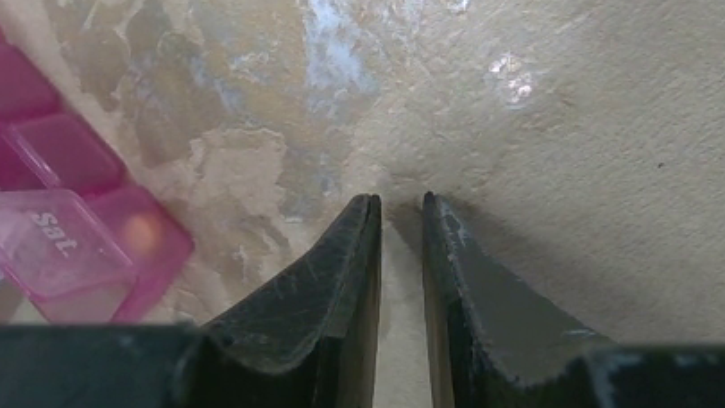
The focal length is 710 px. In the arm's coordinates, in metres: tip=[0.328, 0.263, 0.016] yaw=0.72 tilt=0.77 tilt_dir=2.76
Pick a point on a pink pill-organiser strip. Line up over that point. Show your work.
Pink pill-organiser strip: pixel (63, 226)
Spot straight below the gripper: (410, 202)
Error right in the image ≈ -0.069 m
Error up in the image ≈ -0.005 m
Image right, in the arm's axes = (cos(yaw), sin(yaw)) = (cos(0.72), sin(0.72)) = (0.752, 0.659)
Image up, in the arm's axes = (-sin(yaw), cos(yaw)) = (-0.659, 0.752)
Move = error right × image right + error up × image up = -0.069 × (0.752, 0.659) + (-0.005) × (-0.659, 0.752) = (-0.049, -0.049) m
Goal = tip + move = (0.328, 0.263) + (-0.049, -0.049) = (0.279, 0.214) m
Distance to move = √((-0.049)² + (-0.049)²) = 0.069 m
Lined up before moving (within 0.02 m)? 0.069 ≥ 0.02, so no
